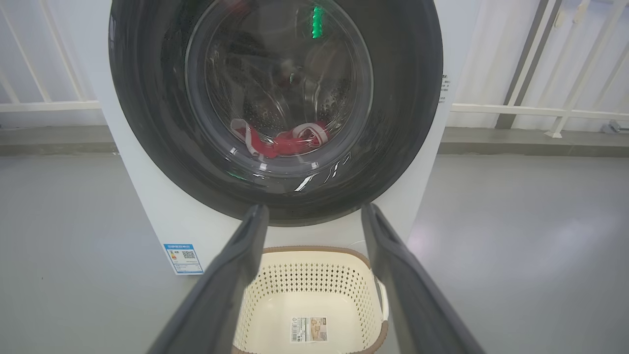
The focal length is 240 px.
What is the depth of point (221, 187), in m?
0.45
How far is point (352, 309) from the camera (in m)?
0.58
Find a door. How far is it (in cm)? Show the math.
Pixel: (147, 123)
Opposite edges: (124, 113), (434, 113)
Size in pixels = 434 - 124 = 310 px
Actual size ≈ 48.3 cm
Depth = focal length × actual size / size in pixels = 240 × 48.3 / 310 = 37.4 cm
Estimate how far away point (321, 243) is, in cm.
58.3
